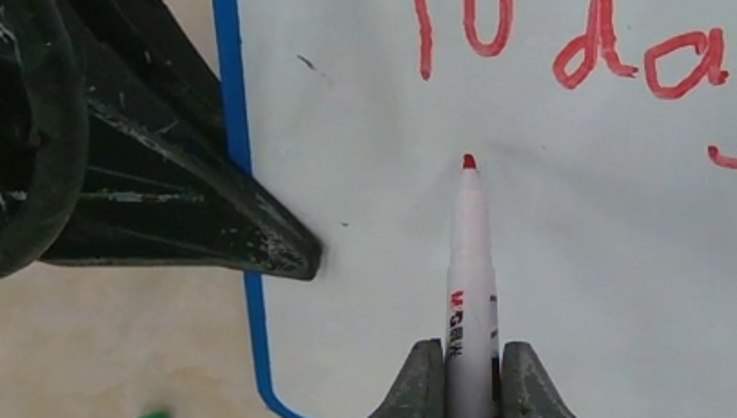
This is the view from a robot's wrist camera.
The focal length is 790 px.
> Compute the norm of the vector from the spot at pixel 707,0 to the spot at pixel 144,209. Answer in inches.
roughly 6.0 in
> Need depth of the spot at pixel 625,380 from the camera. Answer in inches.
roughly 9.0 in
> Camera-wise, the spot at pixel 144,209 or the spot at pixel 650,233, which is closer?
the spot at pixel 650,233
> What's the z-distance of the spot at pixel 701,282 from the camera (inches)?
roughly 7.8 in
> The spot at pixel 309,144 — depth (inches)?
roughly 8.2 in
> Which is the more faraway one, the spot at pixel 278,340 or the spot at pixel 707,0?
the spot at pixel 278,340
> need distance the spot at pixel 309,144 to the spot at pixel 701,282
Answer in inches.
roughly 4.3 in
